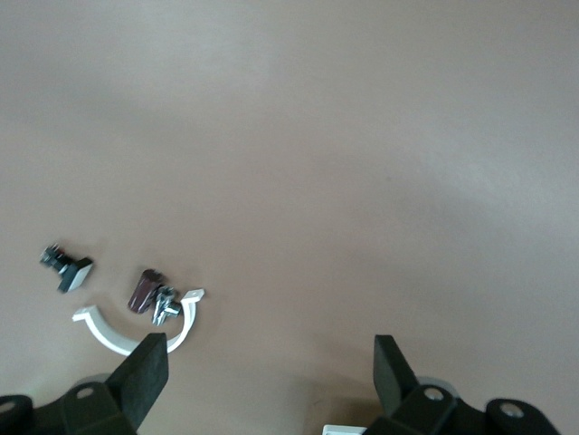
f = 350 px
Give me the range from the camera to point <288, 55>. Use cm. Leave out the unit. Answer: 41.3
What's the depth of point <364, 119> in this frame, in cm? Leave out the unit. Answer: 43.3
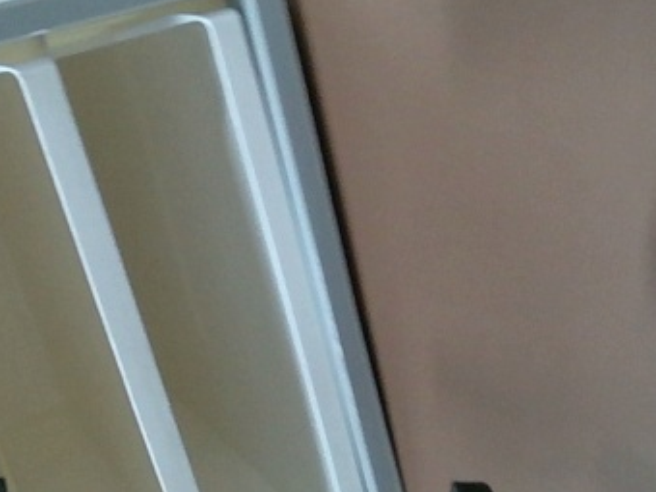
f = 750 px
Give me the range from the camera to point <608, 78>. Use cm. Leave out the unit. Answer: 16.6
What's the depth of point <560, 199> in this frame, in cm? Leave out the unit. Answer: 19.0
